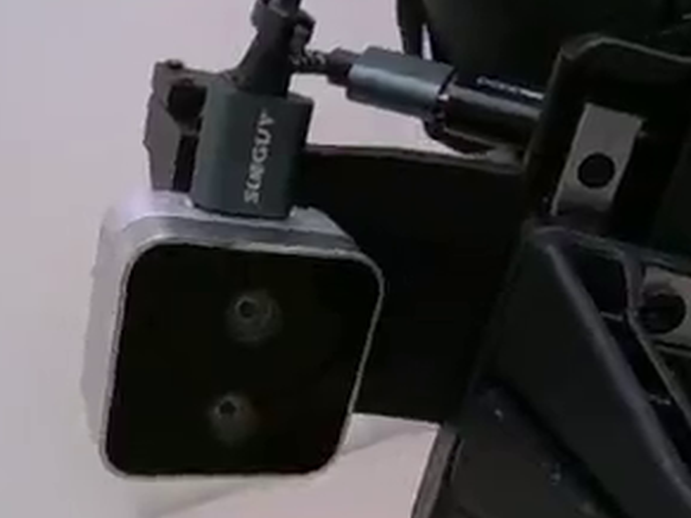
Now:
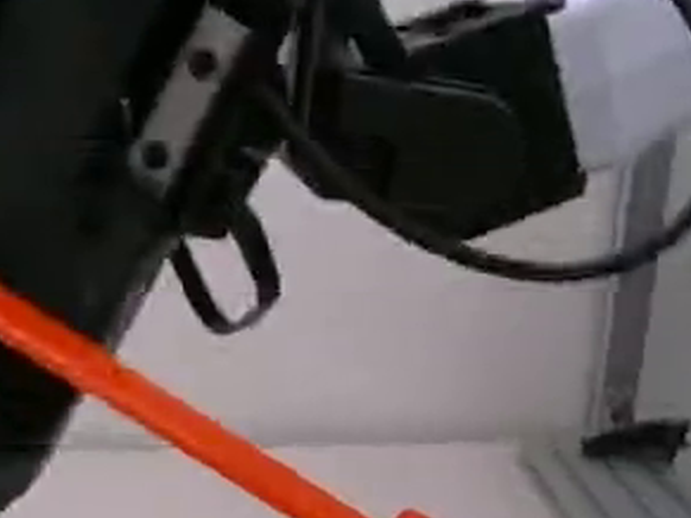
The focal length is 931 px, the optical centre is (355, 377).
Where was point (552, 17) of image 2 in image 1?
moved
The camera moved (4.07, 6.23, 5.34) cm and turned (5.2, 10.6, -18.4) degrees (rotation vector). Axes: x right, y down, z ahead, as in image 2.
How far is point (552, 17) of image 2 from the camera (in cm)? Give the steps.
Same point in image 1: it moved, so can't triangulate
Estimated depth: about 26.0 cm
